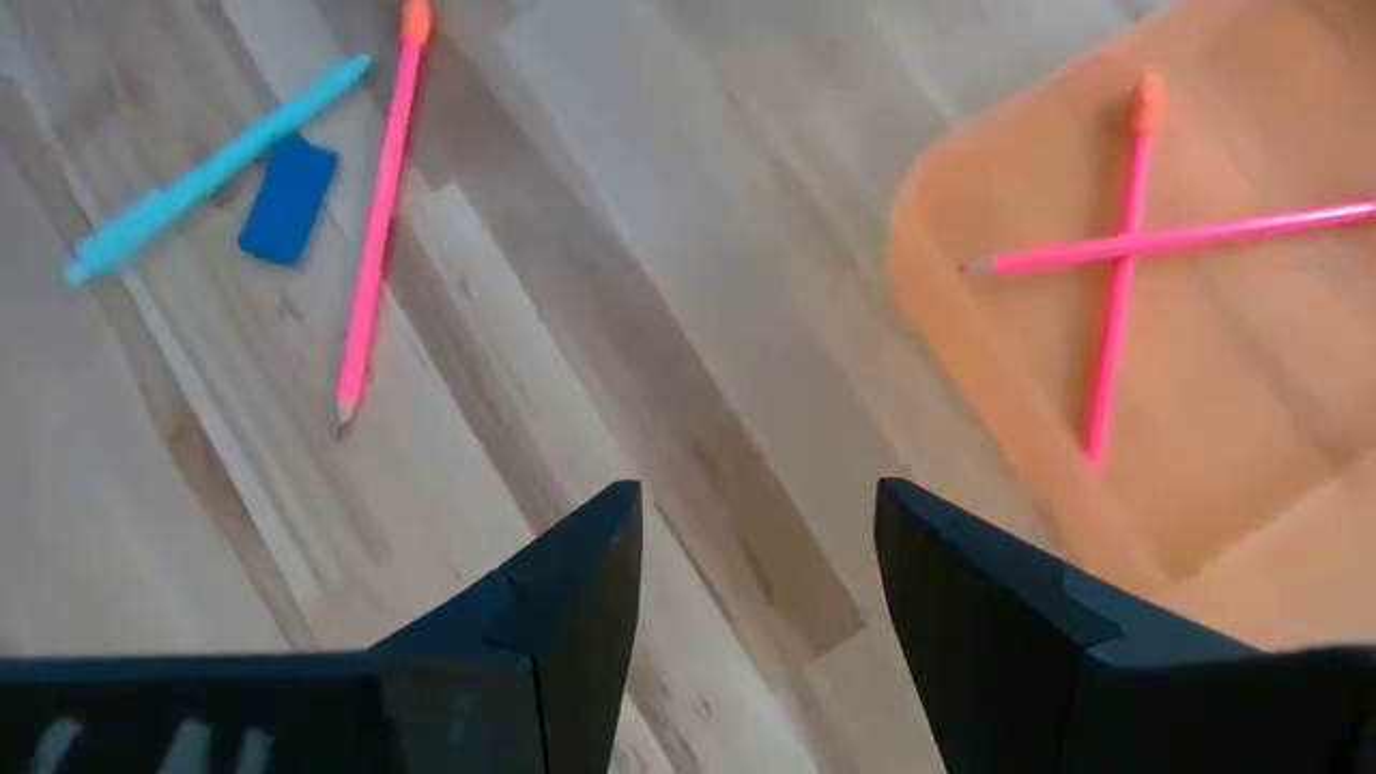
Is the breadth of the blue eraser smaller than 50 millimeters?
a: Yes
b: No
a
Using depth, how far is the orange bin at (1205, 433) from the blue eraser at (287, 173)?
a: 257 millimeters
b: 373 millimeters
b
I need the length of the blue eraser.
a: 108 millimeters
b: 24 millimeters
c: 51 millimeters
c
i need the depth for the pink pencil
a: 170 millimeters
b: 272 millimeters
b
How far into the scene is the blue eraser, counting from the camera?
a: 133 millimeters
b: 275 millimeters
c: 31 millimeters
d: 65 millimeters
b
